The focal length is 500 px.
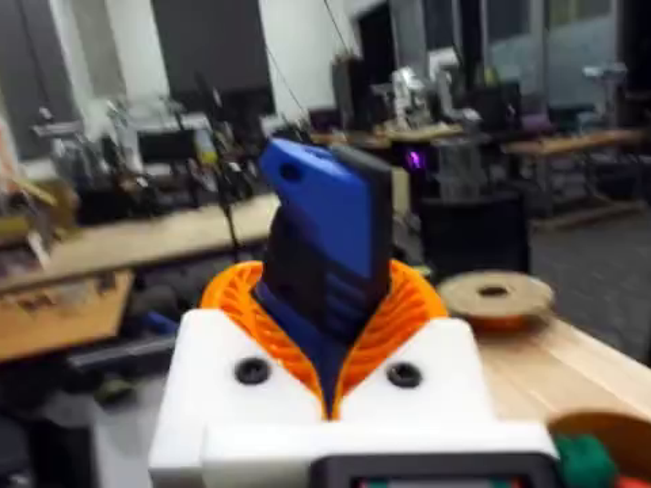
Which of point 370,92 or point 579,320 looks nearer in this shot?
point 579,320

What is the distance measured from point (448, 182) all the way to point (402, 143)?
0.78 m

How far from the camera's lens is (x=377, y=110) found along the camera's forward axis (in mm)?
5625

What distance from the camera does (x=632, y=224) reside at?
396.9 centimetres

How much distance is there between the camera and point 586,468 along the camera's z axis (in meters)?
0.46

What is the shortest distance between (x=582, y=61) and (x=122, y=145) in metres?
4.78

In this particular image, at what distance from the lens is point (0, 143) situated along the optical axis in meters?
3.38

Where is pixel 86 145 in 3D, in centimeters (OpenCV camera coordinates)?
(-234.8, -96.6, 480.0)

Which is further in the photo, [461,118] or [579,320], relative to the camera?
[461,118]

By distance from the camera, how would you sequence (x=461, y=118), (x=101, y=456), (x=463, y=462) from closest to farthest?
1. (x=463, y=462)
2. (x=101, y=456)
3. (x=461, y=118)

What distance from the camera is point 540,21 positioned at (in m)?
5.29

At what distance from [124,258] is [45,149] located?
10.223ft

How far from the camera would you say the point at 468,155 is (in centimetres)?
384.1

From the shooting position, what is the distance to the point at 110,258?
2.35 m

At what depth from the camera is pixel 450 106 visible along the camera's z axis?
4.38 meters

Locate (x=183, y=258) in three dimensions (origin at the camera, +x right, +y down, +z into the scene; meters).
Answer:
(-0.656, 0.066, 2.280)

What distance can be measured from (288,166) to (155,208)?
345.4 centimetres

